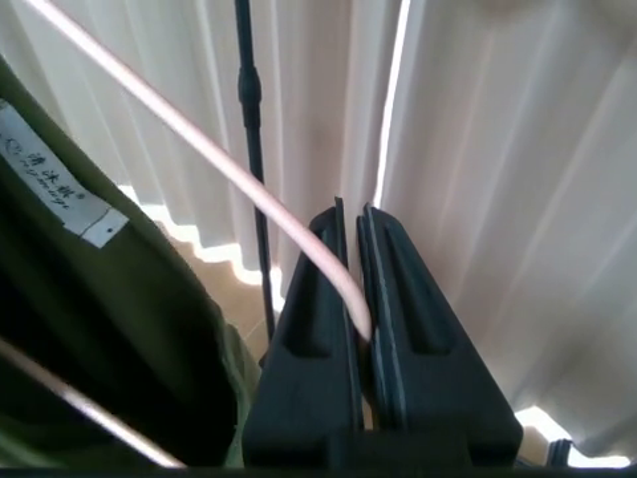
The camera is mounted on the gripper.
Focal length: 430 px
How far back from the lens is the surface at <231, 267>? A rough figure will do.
1.39 meters

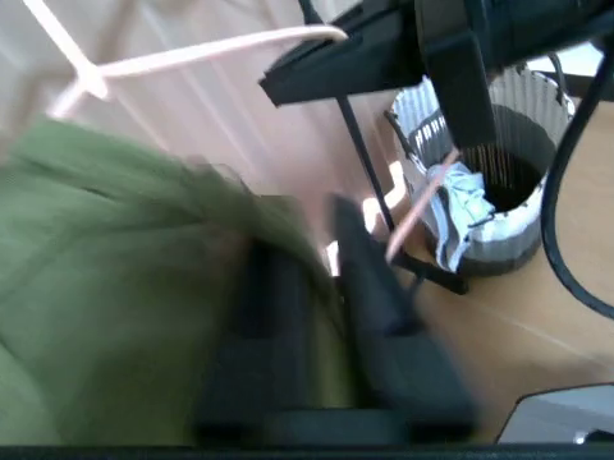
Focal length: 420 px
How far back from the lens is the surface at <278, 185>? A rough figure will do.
1.06 meters

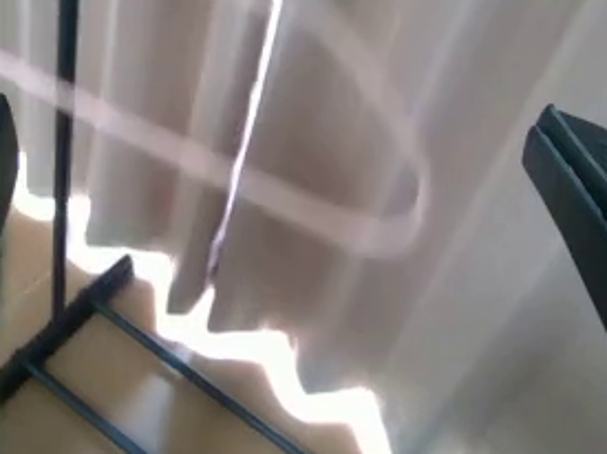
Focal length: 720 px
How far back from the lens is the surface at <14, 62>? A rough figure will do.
1.06 meters

